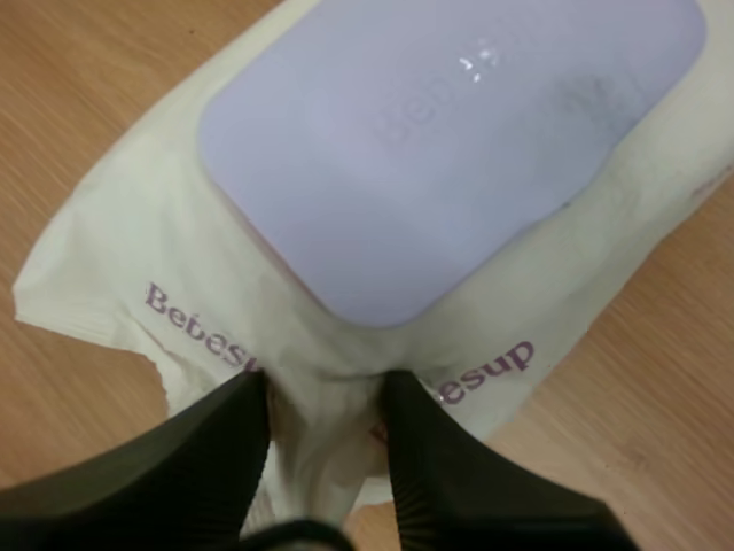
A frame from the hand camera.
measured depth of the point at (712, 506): 5.8 inches.
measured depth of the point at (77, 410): 6.2 inches.
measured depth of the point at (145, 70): 7.5 inches.
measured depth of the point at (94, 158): 7.1 inches.
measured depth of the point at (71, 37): 7.7 inches.
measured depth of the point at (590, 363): 6.2 inches.
